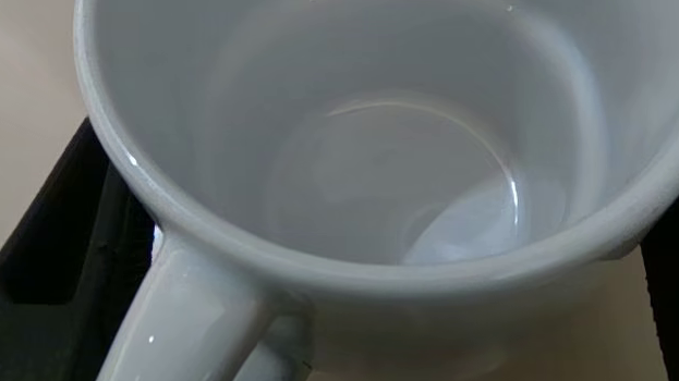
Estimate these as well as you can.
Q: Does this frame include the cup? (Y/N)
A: Y
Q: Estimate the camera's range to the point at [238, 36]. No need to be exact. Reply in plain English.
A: 115 mm, roughly.
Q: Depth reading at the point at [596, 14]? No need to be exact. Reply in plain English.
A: The depth is 104 mm.
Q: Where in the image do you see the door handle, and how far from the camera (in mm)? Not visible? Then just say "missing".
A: missing
